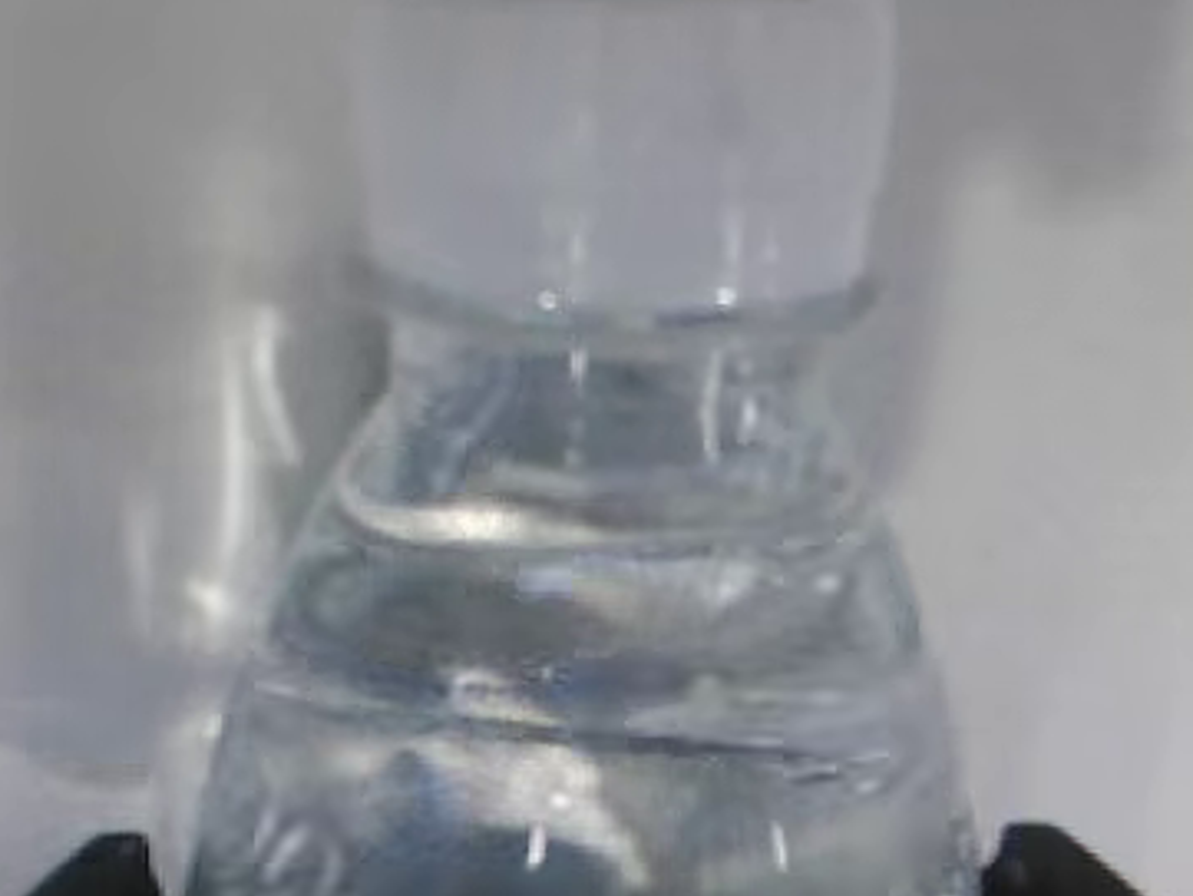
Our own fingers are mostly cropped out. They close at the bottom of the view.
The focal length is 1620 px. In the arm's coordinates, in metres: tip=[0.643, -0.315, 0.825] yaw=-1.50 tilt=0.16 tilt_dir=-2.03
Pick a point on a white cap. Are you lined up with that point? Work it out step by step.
White cap: pixel (632, 133)
Spot straight below the gripper: (522, 688)
Error right in the picture: about 0.009 m
Error up in the picture: about 0.048 m
Picture right, in the arm's axes = (cos(yaw), sin(yaw)) = (cos(-1.50), sin(-1.50)) = (0.071, -0.997)
Picture up, in the arm's axes = (-sin(yaw), cos(yaw)) = (0.997, 0.071)
Move = error right * picture right + error up * picture up = 0.009 * (0.071, -0.997) + 0.048 * (0.997, 0.071) = (0.048, -0.006) m
Target = tip + move = (0.643, -0.315) + (0.048, -0.006) = (0.691, -0.321) m
Distance to move = sqrt(0.048^2 + (-0.006)^2) = 0.048 m
Lined up (within 0.02 m)? 0.048 >= 0.02, so no
